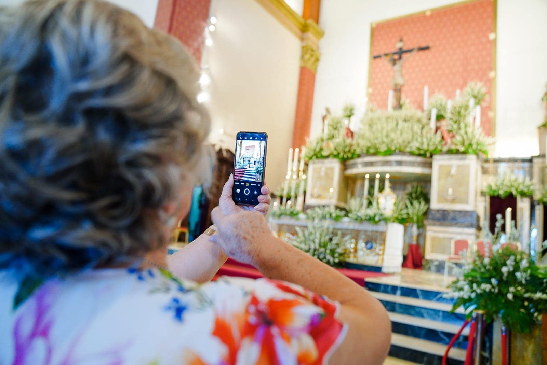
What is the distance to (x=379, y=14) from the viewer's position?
1084 centimetres

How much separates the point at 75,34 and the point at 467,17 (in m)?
10.9

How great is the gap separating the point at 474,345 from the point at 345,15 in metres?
10.6

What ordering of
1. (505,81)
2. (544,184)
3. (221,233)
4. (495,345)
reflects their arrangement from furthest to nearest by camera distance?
(505,81), (544,184), (495,345), (221,233)

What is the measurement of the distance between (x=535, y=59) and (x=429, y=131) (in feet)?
10.8

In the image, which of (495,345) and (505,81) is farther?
(505,81)

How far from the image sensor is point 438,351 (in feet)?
10.5

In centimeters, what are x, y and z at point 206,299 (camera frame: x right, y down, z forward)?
(-9, 16, 55)

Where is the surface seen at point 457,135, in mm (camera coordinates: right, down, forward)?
(3260, -828, 7012)

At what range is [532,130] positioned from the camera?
8.27 m

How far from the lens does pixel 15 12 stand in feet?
1.84

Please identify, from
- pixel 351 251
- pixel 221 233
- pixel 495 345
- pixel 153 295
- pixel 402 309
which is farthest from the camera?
pixel 351 251

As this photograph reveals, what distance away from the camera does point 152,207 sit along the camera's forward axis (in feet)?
1.89

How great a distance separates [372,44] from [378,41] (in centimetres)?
18

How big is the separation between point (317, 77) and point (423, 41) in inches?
118

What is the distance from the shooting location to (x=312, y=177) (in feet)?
27.3

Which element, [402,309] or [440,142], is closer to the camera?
[402,309]

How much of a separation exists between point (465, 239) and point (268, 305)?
6.60 m

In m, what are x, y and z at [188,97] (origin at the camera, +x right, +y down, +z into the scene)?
(-0.13, -0.13, 0.60)

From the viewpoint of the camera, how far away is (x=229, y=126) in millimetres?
8875

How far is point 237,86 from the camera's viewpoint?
9.12m

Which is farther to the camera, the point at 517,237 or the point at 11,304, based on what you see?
the point at 517,237

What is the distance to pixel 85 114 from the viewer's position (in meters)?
0.51
